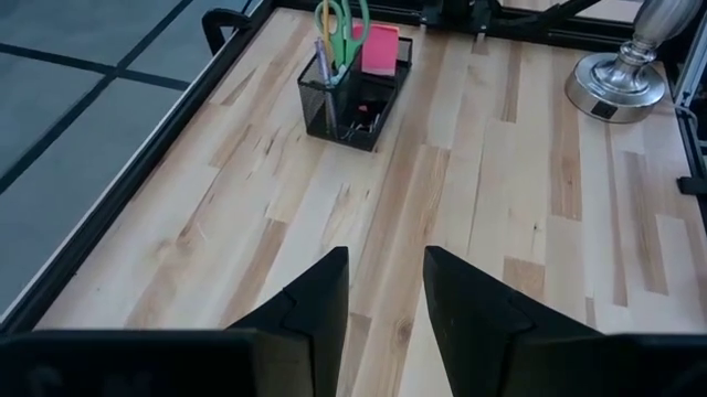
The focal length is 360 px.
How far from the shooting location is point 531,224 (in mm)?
454

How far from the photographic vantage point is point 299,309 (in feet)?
0.220

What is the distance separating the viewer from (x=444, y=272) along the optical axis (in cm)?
8.6

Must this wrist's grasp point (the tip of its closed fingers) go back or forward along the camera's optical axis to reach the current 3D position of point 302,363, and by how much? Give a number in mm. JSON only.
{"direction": "back", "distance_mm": 58}

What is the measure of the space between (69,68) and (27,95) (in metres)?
0.254

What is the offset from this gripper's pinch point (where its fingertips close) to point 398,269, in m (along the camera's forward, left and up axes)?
(0.315, -0.040, -0.061)

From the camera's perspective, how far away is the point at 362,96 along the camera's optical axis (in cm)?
56.2

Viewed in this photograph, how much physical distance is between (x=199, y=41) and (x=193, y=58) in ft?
0.572

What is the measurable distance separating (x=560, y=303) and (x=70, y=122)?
2192 millimetres

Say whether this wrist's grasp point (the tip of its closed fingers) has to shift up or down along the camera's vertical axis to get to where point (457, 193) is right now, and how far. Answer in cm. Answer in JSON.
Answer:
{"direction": "up", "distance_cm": 3.0}

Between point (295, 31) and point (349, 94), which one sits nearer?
point (349, 94)

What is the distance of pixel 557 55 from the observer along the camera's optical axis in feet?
2.108

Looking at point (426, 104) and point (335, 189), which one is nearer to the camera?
point (335, 189)

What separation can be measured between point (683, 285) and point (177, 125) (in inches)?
27.51

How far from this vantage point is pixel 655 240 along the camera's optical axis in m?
0.439

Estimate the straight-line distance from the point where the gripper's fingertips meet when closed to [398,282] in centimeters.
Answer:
31.7

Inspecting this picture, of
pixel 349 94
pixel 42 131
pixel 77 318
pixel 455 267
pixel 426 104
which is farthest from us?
pixel 42 131

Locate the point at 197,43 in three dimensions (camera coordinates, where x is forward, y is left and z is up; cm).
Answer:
(212.2, 94.9, 94.7)

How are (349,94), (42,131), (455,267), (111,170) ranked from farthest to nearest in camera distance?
(42,131) → (111,170) → (349,94) → (455,267)

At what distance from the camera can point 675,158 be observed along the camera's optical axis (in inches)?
20.02

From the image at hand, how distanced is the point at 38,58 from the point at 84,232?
2.359 metres

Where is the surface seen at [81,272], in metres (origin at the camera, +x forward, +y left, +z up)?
(0.425, 0.330, -0.086)

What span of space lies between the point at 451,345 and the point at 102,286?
1.531ft

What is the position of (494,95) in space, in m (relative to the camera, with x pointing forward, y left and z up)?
(0.586, -0.228, 0.175)

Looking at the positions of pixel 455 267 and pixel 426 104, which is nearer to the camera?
pixel 455 267

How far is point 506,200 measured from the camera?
0.475 metres

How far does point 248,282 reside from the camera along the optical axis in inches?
16.44
